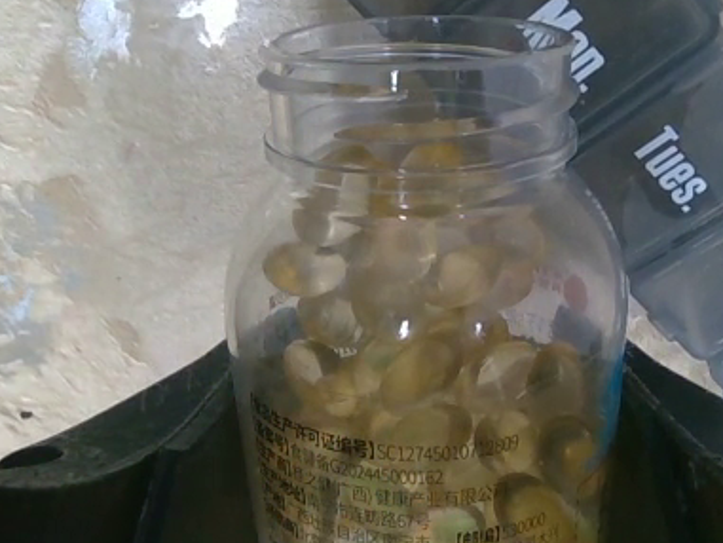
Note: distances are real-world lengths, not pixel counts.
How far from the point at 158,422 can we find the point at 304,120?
0.126ft

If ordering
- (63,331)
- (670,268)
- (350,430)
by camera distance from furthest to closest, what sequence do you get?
(63,331) > (670,268) > (350,430)

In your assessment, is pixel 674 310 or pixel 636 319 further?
pixel 636 319

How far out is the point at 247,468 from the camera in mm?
103

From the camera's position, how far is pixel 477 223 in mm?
84

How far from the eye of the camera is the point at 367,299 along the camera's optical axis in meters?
0.08

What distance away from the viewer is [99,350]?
0.606 ft

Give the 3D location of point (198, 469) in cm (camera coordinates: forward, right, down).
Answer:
(8.5, -1.8, 2.1)

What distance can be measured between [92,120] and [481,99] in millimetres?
89

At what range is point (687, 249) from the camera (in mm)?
123

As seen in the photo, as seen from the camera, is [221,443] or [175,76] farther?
[175,76]

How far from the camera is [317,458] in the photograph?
0.09 m

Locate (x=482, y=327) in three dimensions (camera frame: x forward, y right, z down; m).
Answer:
(0.082, 0.013, 0.006)

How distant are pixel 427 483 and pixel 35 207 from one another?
0.368 feet

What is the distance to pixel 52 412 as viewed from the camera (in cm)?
20.1

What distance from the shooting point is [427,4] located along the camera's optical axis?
0.339 ft

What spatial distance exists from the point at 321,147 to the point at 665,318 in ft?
0.26

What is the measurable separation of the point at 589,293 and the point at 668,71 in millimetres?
38

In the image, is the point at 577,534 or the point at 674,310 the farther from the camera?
the point at 674,310

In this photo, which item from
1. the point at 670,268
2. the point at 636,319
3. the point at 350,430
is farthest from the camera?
the point at 636,319

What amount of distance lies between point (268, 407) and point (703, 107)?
0.08 meters

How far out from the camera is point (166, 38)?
133mm

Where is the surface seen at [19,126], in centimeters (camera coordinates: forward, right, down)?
(14.7, -6.5, -2.8)
